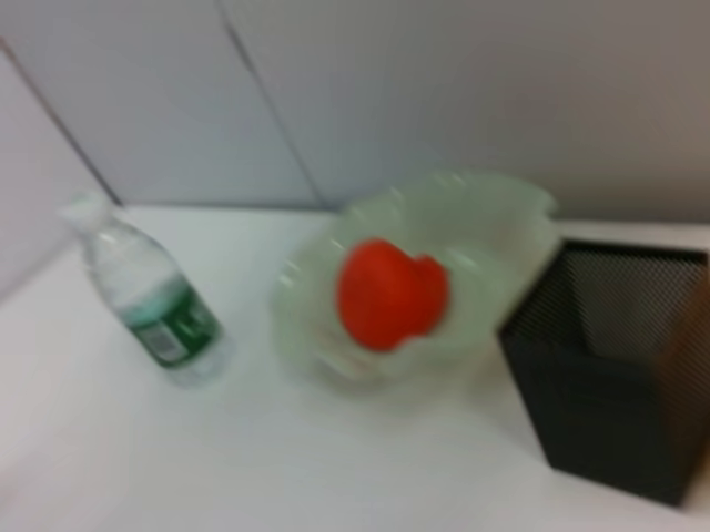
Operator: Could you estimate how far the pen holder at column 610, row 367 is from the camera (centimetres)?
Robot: 27.6 centimetres, roughly.
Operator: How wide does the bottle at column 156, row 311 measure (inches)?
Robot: I'd estimate 2.4 inches.
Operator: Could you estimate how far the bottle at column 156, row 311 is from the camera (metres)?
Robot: It's about 0.510 metres away.
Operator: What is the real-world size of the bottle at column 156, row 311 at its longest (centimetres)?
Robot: That's around 17.3 centimetres.
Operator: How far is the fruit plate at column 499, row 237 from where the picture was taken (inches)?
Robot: Estimated at 20.3 inches.
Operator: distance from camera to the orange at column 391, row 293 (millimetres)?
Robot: It's roughly 462 millimetres from the lens.
